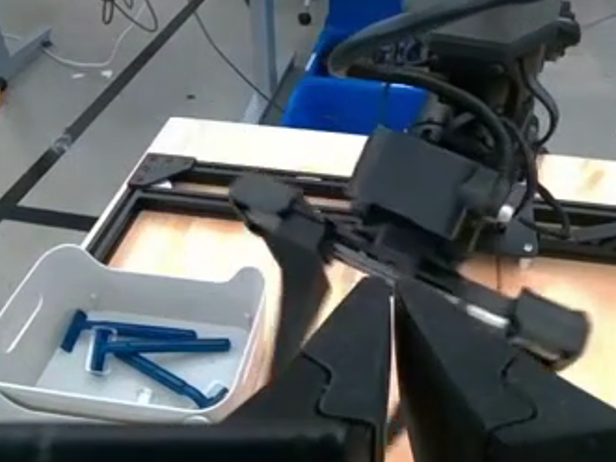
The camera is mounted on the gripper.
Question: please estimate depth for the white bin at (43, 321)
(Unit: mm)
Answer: approximately 517 mm

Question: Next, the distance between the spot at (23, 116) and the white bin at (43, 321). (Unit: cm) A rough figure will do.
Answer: approximately 213 cm

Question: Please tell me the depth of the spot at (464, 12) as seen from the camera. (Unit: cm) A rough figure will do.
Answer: approximately 23 cm

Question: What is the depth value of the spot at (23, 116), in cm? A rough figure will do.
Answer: approximately 238 cm

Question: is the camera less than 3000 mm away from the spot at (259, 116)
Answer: yes

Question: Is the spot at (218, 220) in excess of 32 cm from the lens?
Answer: yes

